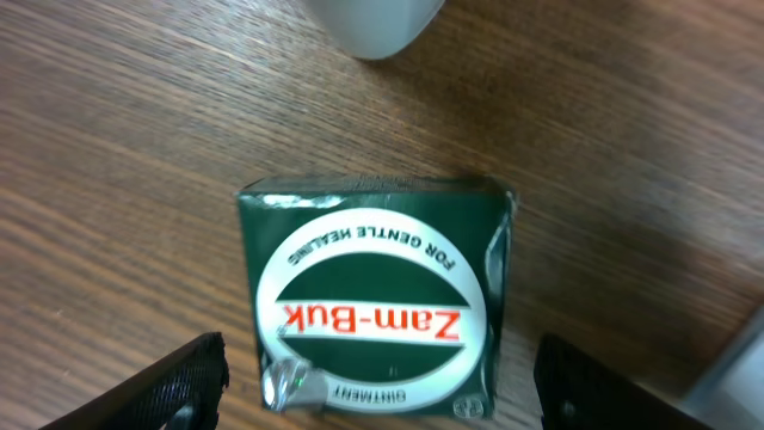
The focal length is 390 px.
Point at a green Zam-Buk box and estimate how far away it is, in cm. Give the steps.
Pixel: (377, 251)
Edges: (252, 297), (504, 297)
Size in the image = 504 - 252 = 252 px
Real size ≈ 6.1 cm
Depth = focal length * real size / size in the image = 390 * 6.1 / 252 = 9.4 cm
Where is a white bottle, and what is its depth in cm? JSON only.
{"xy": [373, 25], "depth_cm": 10.3}
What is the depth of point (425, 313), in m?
0.091
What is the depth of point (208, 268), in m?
0.122
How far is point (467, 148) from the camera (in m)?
0.109
